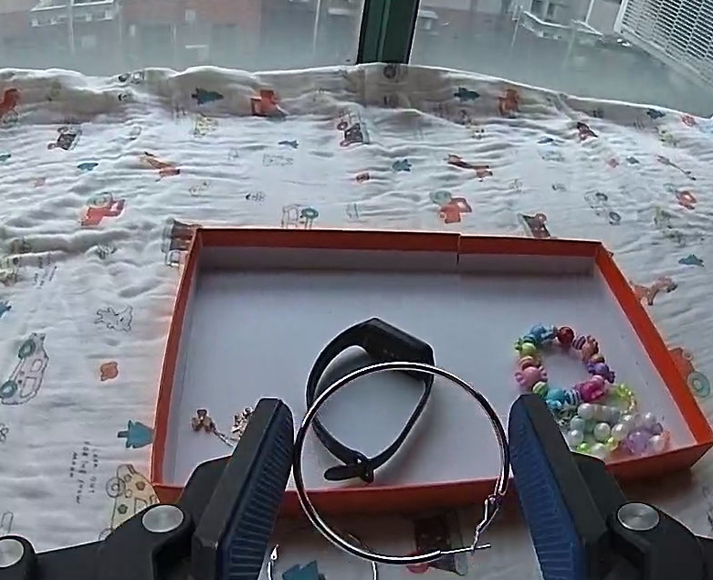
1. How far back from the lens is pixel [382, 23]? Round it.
21 inches
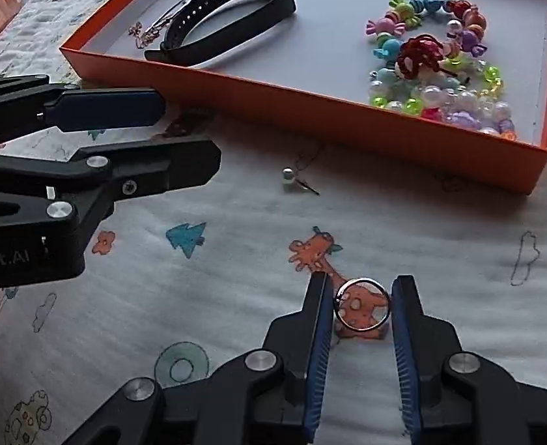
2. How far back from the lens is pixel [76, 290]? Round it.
7 inches
